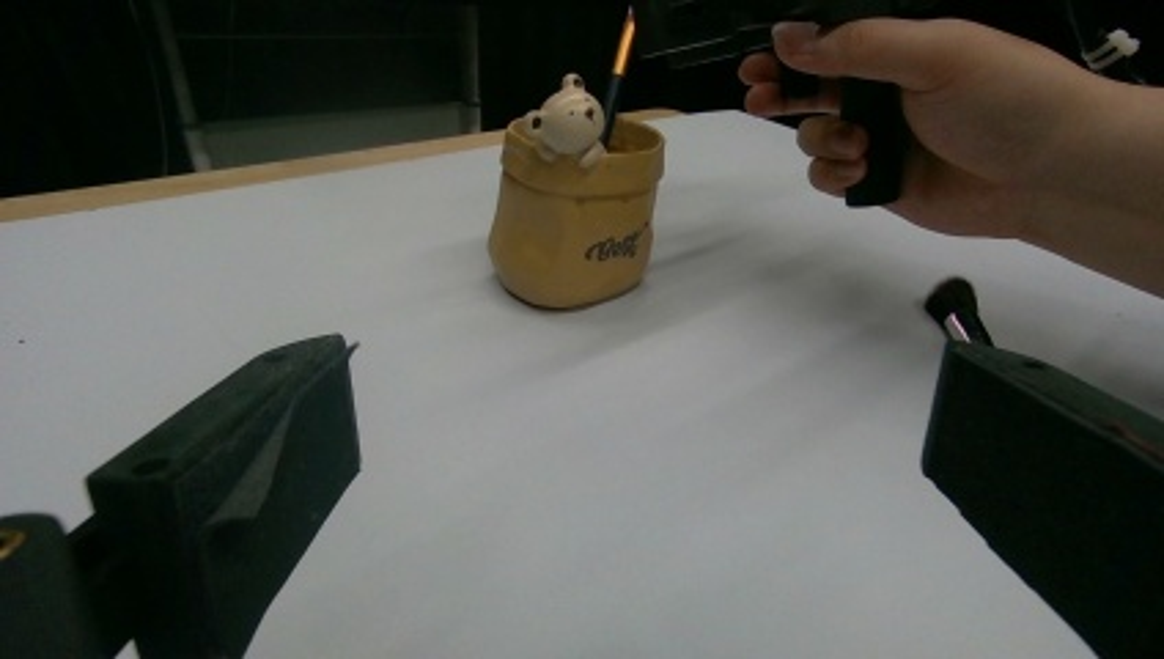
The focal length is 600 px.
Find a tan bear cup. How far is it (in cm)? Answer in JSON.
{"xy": [572, 237], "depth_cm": 27.3}
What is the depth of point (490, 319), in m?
0.287
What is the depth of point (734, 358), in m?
0.276
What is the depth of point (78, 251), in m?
0.309
